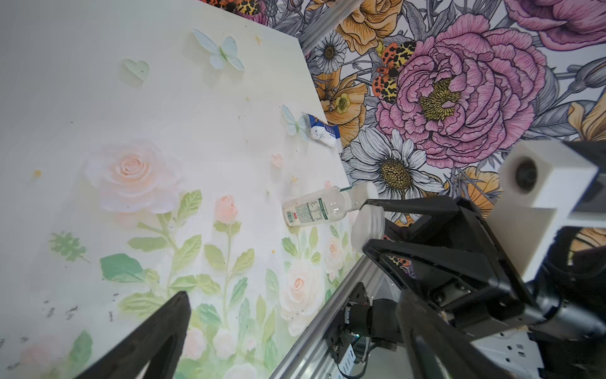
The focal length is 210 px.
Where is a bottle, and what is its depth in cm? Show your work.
Location: (325, 206)
Edge pixels: (326, 189), (335, 220)
Apparent span = sqrt((335 - 326)^2 + (220 - 189)^2) = 32 px
True span: about 5.8 cm
Distance = focal length * true span / apparent span = 210 * 5.8 / 32 = 38.1 cm
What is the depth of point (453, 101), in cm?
56.3
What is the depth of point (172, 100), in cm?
37.3
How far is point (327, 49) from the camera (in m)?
0.745
